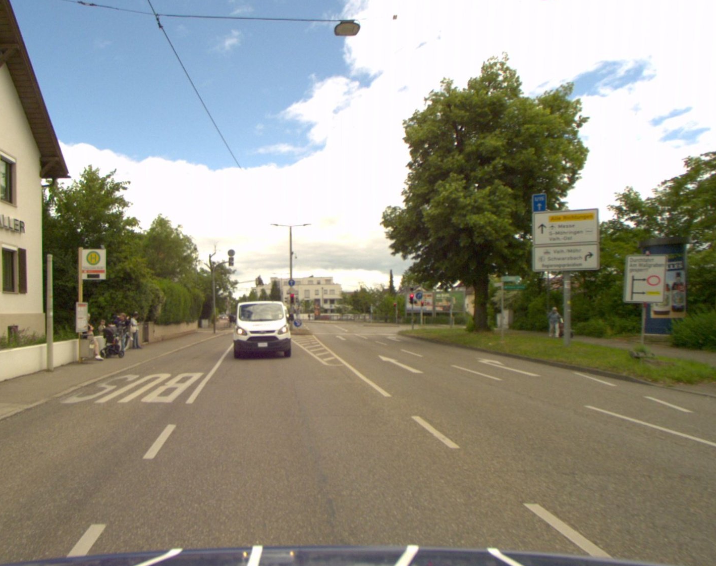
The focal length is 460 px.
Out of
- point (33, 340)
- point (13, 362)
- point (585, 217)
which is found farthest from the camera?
point (585, 217)

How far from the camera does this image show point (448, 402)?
29.3ft

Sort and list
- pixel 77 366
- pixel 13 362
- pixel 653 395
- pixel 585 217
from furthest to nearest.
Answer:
pixel 585 217, pixel 77 366, pixel 653 395, pixel 13 362

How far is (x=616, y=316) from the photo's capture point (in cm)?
2613

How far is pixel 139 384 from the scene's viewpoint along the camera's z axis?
993cm

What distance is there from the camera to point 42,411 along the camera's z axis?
699 cm

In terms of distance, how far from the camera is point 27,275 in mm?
14735

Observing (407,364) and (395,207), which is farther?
(395,207)

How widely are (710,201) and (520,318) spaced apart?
1869 centimetres

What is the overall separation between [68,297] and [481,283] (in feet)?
69.9

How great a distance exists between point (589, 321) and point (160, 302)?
2325 centimetres

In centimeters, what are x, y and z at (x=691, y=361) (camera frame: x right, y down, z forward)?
(944, 242, 1596)

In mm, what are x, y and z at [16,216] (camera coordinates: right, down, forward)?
(-12026, -2412, 14153)

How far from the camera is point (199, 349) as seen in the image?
2049 cm

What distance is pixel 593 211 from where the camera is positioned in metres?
18.3

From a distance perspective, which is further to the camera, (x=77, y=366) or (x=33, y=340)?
(x=33, y=340)

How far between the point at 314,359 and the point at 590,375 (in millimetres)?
7859

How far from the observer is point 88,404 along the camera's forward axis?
772 cm

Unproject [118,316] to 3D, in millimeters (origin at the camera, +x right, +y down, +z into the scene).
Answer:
(-10344, 1404, 17947)

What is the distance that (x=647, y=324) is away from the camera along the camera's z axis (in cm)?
2196

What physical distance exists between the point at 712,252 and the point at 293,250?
25.1 meters

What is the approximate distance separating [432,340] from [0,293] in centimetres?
2155

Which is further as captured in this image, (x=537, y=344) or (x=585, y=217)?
(x=537, y=344)
